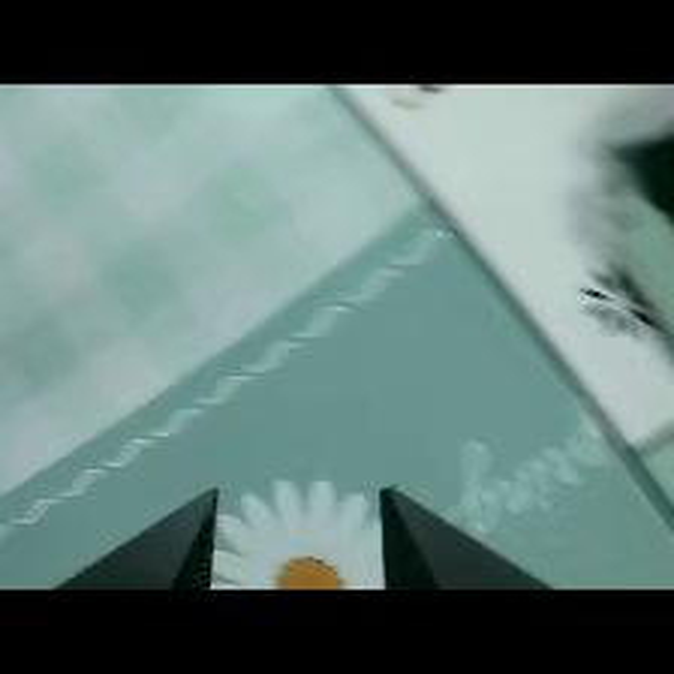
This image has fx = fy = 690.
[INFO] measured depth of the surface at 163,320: 16.2 inches.
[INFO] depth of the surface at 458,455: 15.0 inches.
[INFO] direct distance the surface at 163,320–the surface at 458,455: 7.4 inches.
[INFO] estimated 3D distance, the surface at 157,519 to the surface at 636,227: 12.4 inches.
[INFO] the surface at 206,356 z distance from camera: 16.0 inches.
